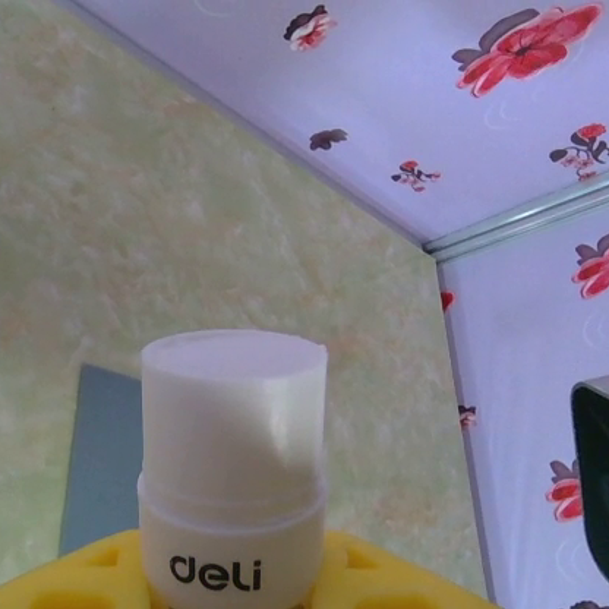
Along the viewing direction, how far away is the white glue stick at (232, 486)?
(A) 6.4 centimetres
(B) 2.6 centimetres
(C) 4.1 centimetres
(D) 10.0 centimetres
(A)
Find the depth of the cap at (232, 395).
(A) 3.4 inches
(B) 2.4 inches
(B)
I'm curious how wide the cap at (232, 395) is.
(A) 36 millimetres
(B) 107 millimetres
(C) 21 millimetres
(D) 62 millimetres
(C)
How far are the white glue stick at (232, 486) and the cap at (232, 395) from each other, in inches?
0.4 inches
